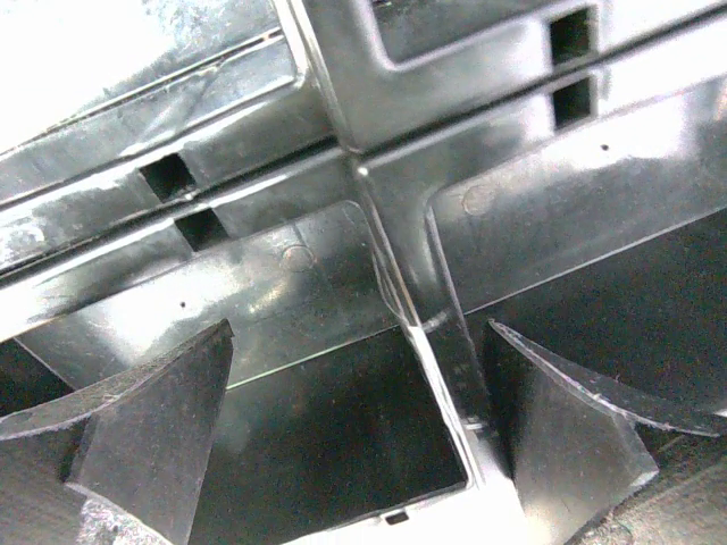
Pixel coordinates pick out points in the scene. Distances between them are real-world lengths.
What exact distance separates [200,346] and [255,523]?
64 millimetres

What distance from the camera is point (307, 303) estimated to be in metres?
0.187

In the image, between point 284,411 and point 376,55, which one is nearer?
point 376,55

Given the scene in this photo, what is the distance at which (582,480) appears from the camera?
3.25 inches

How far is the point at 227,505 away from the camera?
148mm

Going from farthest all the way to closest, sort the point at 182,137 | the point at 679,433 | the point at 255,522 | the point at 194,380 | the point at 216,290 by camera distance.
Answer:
the point at 216,290
the point at 255,522
the point at 194,380
the point at 182,137
the point at 679,433

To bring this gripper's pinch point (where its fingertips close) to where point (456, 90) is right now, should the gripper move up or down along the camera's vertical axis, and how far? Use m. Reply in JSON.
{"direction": "up", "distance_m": 0.054}

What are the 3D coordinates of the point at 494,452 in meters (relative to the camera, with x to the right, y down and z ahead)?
(0.037, 0.050, 0.124)

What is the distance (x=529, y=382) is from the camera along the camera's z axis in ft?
0.354

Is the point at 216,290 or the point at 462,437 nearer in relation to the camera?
the point at 462,437

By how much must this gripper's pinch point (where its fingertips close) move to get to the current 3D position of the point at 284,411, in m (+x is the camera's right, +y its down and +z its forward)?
(-0.029, 0.035, 0.031)

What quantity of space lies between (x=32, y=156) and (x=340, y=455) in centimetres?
12.7

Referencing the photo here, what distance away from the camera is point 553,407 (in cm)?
9.5

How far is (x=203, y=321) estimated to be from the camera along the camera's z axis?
18.3cm

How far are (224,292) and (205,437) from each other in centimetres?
6.6

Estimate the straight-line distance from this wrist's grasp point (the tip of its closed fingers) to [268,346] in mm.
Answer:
61

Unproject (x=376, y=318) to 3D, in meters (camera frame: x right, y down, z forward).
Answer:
(0.007, 0.020, 0.196)

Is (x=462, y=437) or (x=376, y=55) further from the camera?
(x=462, y=437)

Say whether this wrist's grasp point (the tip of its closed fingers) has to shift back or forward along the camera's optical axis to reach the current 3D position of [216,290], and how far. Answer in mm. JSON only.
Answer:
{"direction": "forward", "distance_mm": 27}

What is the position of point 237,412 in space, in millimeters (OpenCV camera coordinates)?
(-51, 58, 183)

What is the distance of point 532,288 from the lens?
7.74 inches

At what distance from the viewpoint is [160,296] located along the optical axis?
0.566 ft

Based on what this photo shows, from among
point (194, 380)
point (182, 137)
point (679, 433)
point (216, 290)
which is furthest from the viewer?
point (216, 290)

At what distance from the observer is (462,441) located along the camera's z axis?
0.125 m

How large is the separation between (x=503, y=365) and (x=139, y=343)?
14.5 centimetres

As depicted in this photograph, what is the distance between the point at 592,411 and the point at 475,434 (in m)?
0.049

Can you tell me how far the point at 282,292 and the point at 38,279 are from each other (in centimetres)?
8.9
